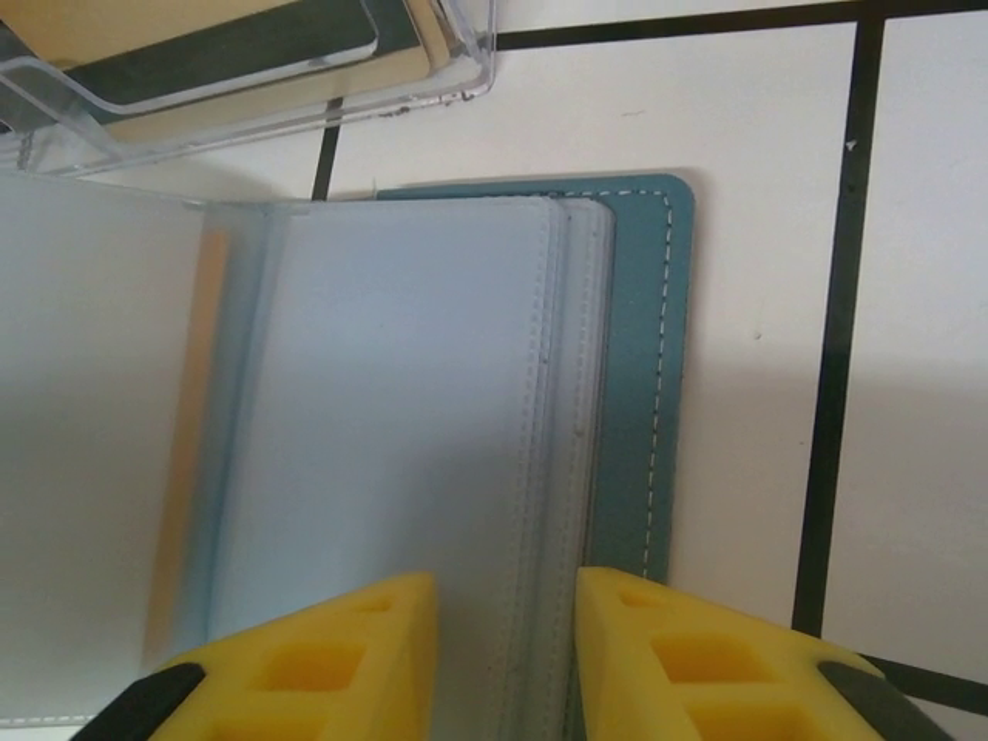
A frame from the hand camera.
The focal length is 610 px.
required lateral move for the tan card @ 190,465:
Left
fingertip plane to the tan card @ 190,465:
1.0 inches
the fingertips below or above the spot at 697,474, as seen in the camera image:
Below
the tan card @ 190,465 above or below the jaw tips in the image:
Above
